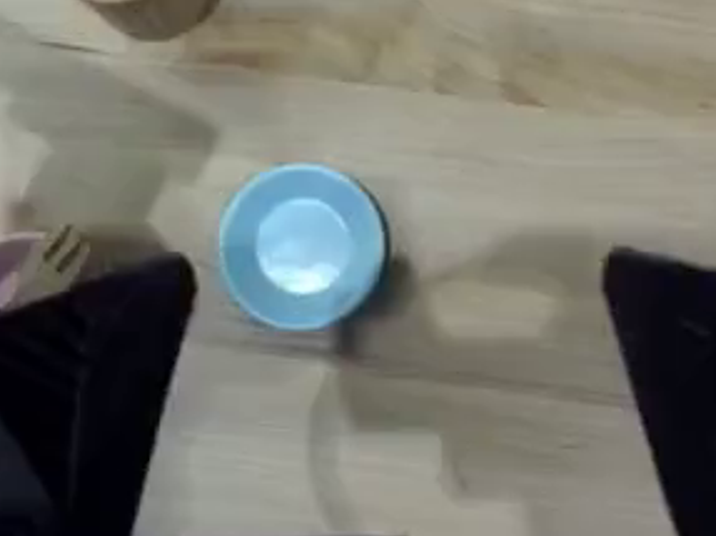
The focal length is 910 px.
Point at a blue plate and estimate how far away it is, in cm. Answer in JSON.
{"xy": [305, 245], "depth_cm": 43.2}
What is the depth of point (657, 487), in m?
0.417
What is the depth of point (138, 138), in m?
0.447
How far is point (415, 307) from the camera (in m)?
0.432
